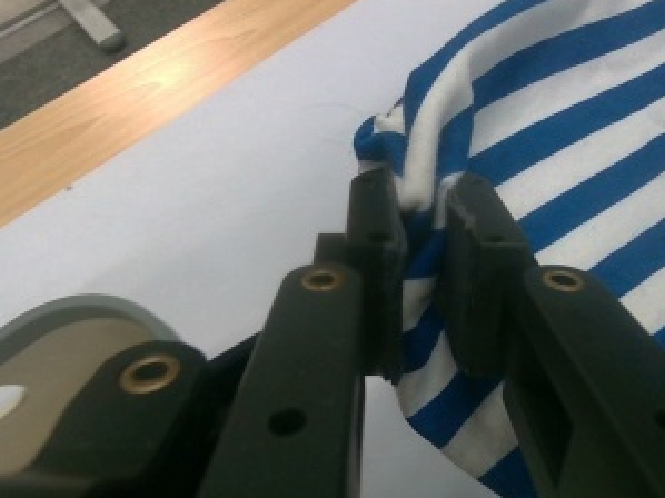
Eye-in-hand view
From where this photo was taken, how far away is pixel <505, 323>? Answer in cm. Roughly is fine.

Pixel <505, 323> has a depth from the camera of 8 centimetres.

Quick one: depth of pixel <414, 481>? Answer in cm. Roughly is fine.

In camera coordinates, pixel <414, 481> has a depth of 21 centimetres.

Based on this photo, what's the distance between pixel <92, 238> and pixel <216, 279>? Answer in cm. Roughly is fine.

The real-world distance between pixel <92, 238> and pixel <216, 279> is approximately 8 centimetres.

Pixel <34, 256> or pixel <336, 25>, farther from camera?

Ranking pixel <34, 256> and pixel <336, 25> by depth, the farther comes out as pixel <336, 25>.

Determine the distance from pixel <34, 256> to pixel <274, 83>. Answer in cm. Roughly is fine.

The actual distance between pixel <34, 256> and pixel <274, 83> is close to 18 centimetres.

